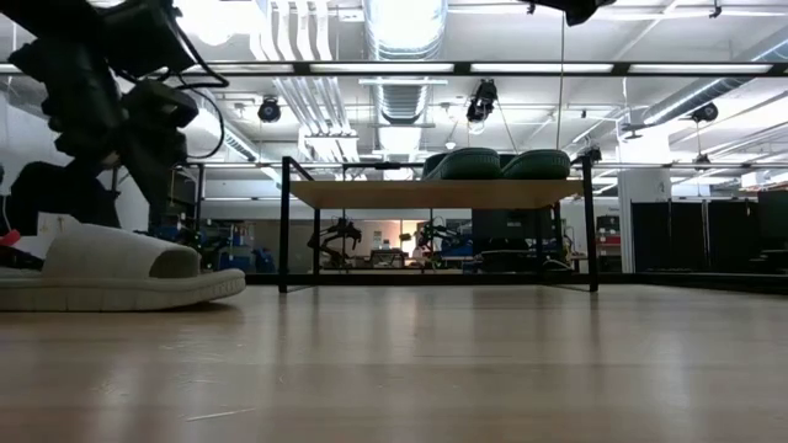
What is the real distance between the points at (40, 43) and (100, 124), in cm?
10.6
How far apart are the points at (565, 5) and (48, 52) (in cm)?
49.5
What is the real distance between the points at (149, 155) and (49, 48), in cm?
14.4
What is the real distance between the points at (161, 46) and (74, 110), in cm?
9.8
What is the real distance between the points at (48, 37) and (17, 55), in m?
0.040
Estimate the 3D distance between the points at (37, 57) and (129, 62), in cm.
8.0
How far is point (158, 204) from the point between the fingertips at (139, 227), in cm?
3.3
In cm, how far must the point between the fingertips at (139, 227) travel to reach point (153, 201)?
3.4
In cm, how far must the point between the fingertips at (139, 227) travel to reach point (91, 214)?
4.6
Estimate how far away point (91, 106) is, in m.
0.355
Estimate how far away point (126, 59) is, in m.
0.384
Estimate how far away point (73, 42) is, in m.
0.375
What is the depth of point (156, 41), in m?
0.385
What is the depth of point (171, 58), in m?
0.406
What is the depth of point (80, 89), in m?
0.359
